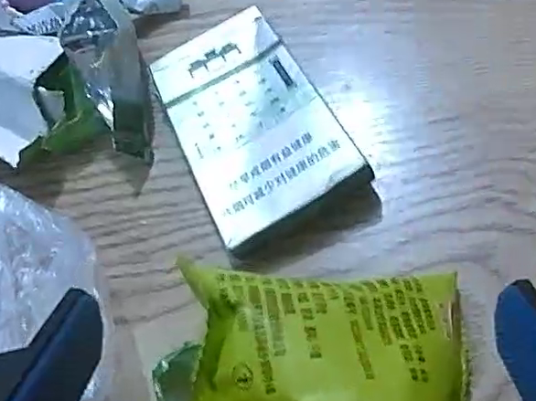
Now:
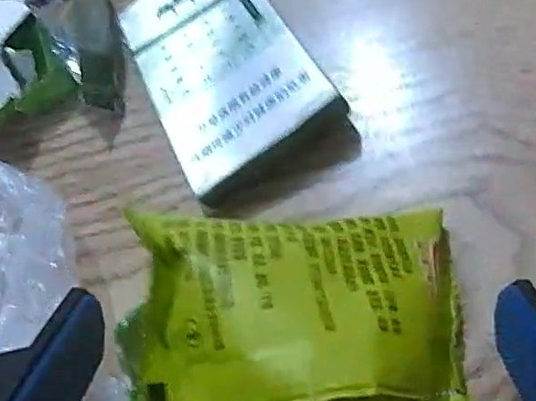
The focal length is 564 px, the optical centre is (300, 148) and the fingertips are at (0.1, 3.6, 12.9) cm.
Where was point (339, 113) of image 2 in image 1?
[365, 180]
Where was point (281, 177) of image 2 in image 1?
[305, 235]
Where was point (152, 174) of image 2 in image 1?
[180, 223]
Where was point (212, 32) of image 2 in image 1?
[244, 93]
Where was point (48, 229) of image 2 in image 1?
[78, 269]
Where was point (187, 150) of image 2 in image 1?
[219, 204]
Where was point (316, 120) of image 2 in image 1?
[344, 185]
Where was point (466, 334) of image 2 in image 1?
[473, 385]
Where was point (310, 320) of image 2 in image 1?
[352, 368]
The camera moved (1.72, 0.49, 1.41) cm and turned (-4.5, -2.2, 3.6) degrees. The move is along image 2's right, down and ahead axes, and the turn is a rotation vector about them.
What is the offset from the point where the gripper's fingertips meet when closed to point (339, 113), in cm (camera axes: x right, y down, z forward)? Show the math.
Same point in image 1: (365, 180)
Lens distortion: small
Corrected for the turn = (365, 180) rotated by (4.5, 2.2, -3.6) degrees = (387, 131)
Disparity in x = 387 - 339 = 48 px
Pixels from centre = 387 - 300 = 87 px
Depth = (focal length * move right - pixels from centre * move ahead) / disparity = (564 * 1.72 - 87 * 1.41) / 48 = (970.08 - 122.67) / 48 = 847.41 / 48 = 17.7 cm
Right of the camera = (x - centre x) * depth / focal length = (339 - 300) * 17.7 / 564 = 1.2 cm
Down from the camera = (y - centre y) * depth / focal length = (113 - 148) * 17.7 / 564 = -1.1 cm
From the fingertips = (right, down, depth) - fingertips = (1.2, -1.1, 17.7) - (0.1, 3.6, 12.9) = (1.1, -4.7, 4.8) cm
Would closing now pinch that exact spot? no
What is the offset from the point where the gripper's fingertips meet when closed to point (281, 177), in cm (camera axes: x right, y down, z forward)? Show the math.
Same point in image 1: (305, 235)
Lens distortion: small
Corrected for the turn = (305, 235) rotated by (4.5, 2.2, -3.6) degrees = (331, 189)
Disparity in x = 331 - 281 = 50 px
Pixels from centre = 331 - 300 = 31 px
Depth = (focal length * move right - pixels from centre * move ahead) / disparity = (564 * 1.72 - 31 * 1.41) / 50 = (970.08 - 43.71) / 50 = 926.37 / 50 = 18.5 cm
Right of the camera = (x - centre x) * depth / focal length = (281 - 300) * 18.5 / 564 = -0.6 cm
Down from the camera = (y - centre y) * depth / focal length = (177 - 148) * 18.5 / 564 = 1.0 cm
From the fingertips = (right, down, depth) - fingertips = (-0.6, 1.0, 18.5) - (0.1, 3.6, 12.9) = (-0.7, -2.6, 5.6) cm
Would closing now pinch that exact spot? no
